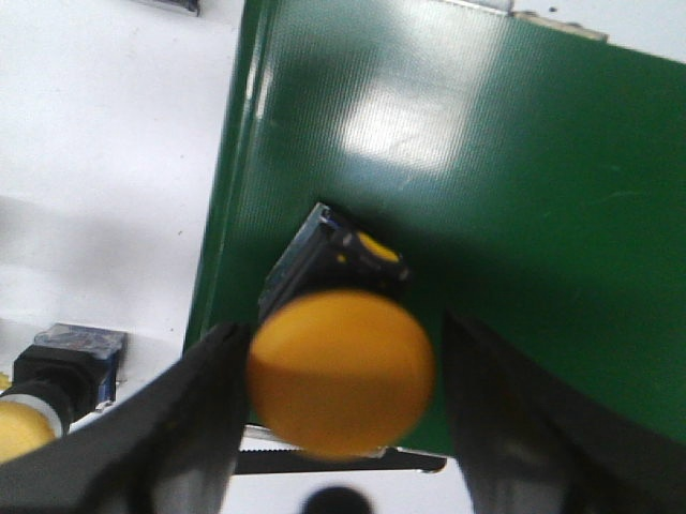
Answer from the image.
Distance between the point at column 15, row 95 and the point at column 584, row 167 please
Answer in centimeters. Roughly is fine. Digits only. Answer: 23
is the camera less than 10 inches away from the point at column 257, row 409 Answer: yes
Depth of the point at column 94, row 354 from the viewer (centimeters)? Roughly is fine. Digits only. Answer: 23
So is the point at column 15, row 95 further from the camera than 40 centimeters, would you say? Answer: no
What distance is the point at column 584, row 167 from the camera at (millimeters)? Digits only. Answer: 174
